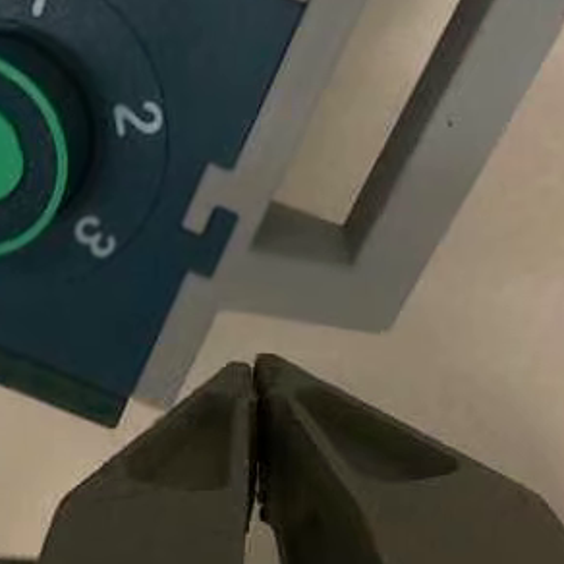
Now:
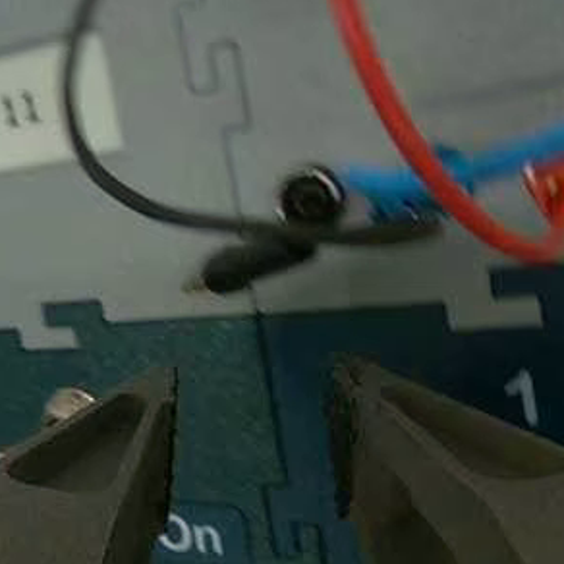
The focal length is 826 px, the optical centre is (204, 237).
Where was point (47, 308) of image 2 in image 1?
out of view
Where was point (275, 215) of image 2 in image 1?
out of view
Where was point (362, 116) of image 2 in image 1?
out of view
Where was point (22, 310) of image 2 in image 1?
out of view
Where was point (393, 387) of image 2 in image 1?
on the gripper
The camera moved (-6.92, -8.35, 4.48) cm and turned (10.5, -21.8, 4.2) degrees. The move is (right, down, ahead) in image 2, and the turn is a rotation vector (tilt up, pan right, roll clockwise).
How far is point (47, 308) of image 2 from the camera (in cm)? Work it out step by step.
Same point in image 1: out of view, so can't triangulate
Depth: about 19.3 cm
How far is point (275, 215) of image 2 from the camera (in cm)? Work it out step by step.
Same point in image 1: out of view, so can't triangulate
Depth: about 16.4 cm
